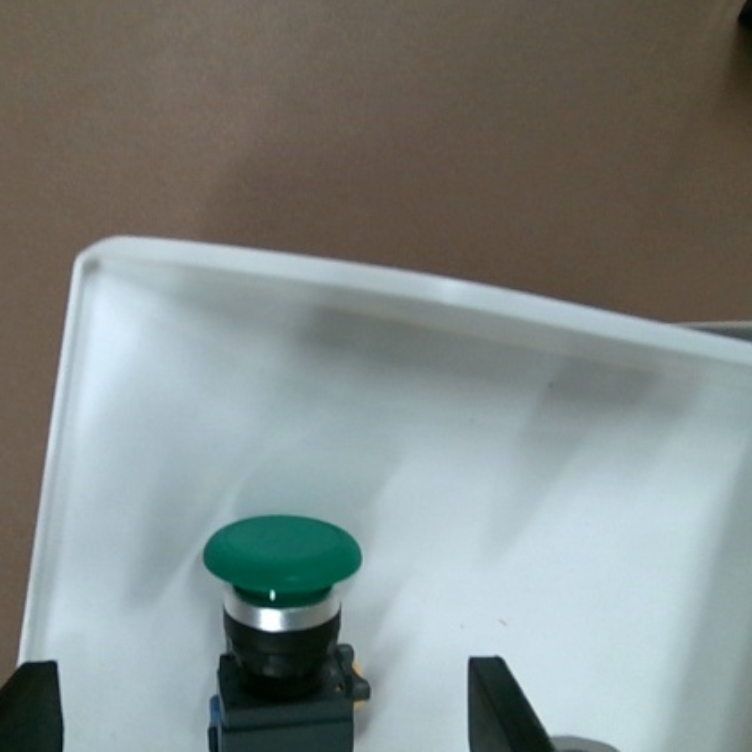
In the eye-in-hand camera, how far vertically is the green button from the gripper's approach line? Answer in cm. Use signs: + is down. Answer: -2.4
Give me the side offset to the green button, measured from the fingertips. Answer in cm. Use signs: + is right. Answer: +0.4
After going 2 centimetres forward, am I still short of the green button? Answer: Nope
